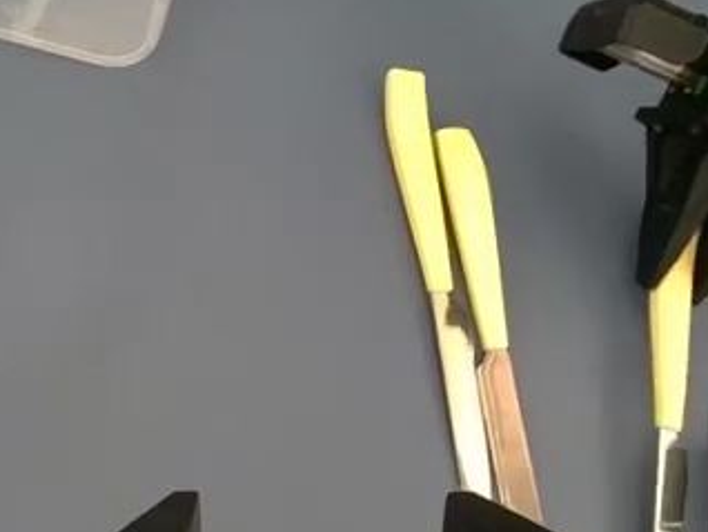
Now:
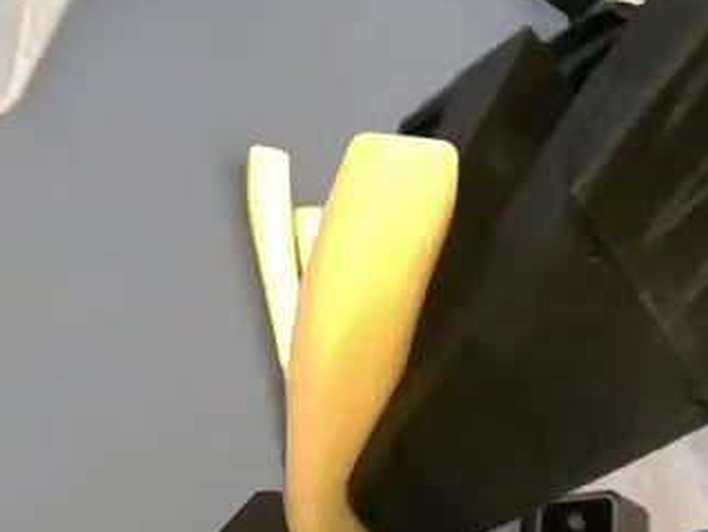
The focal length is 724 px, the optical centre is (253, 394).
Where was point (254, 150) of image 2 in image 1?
[391, 73]
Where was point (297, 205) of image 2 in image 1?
[437, 126]
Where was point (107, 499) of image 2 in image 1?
[256, 418]
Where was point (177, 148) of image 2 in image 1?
[311, 79]
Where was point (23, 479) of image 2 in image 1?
[174, 398]
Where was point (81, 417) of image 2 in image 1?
[227, 340]
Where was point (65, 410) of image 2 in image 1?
[212, 333]
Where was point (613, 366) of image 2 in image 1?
moved
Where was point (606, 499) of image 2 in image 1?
out of view
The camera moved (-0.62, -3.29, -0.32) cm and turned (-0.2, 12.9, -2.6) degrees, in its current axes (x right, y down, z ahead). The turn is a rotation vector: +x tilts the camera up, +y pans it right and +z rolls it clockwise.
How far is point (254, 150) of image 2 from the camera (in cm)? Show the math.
In image 1: (391, 73)
Lens distortion: small
Corrected for the turn = (391, 73) rotated by (0.2, -12.9, 2.6) degrees = (241, 79)
Parallax in y = 79 - 150 = -71 px
Pixels from centre = 79 - 394 = -315 px
Depth = (focal length · move down - pixels from centre · move ahead) / parallax = (724 · (-3.29) - (-315) · (-0.32)) / (-71) = (-2381.96 - 100.8) / (-71) = -2482.76 / (-71) = 35.0 cm
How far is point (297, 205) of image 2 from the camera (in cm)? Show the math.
In image 1: (437, 126)
Lens distortion: small
Corrected for the turn = (437, 126) rotated by (0.2, -12.9, 2.6) degrees = (282, 137)
Parallax in y = 137 - 205 = -68 px
Pixels from centre = 137 - 394 = -257 px
Depth = (focal length · move down - pixels from centre · move ahead) / parallax = (724 · (-3.29) - (-257) · (-0.32)) / (-68) = (-2381.96 - 82.24) / (-68) = -2464.2 / (-68) = 36.2 cm
